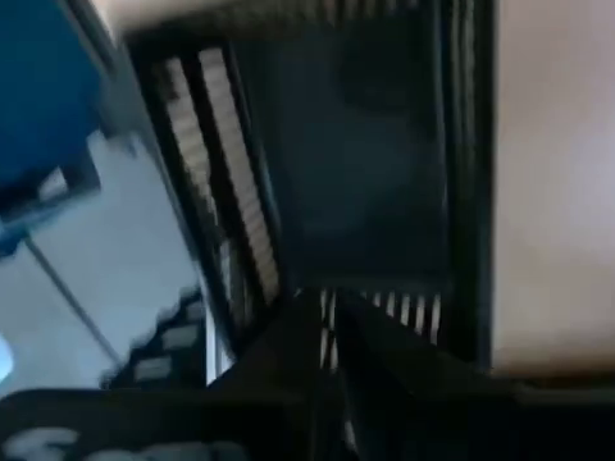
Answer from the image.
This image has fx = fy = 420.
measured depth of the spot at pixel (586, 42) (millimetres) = 140
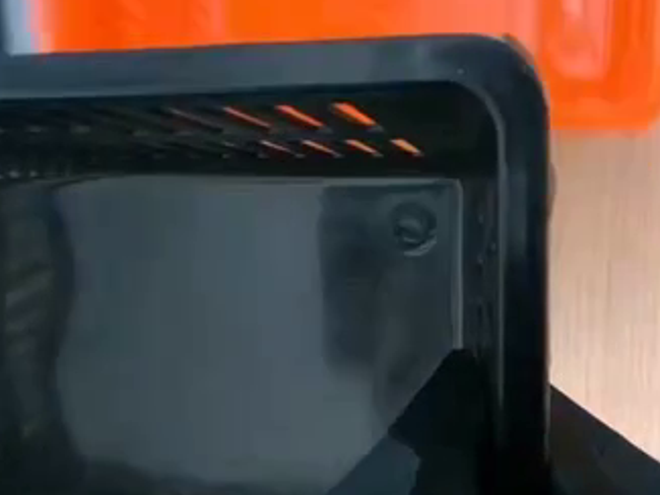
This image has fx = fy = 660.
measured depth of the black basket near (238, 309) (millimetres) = 174
